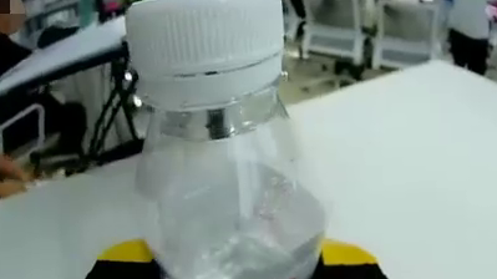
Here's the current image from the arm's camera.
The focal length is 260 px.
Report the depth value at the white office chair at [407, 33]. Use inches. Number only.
57.5

